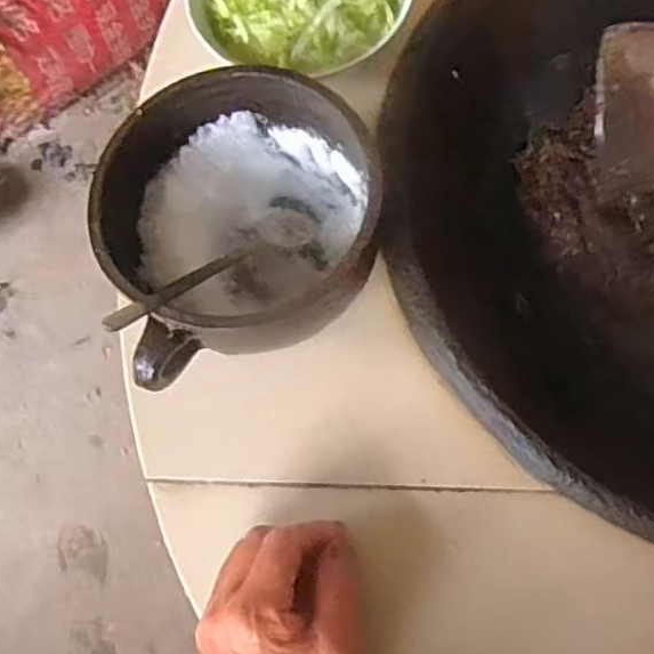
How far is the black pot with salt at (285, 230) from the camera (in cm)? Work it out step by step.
Edges: (234, 66), (234, 354)
Actual span: about 17.2 cm
Span in pixels = 354 - 66 = 288 px
Focal length: about 730 px
Depth = focal length * actual span / span in pixels = 730 * 17.2 / 288 = 43.6 cm
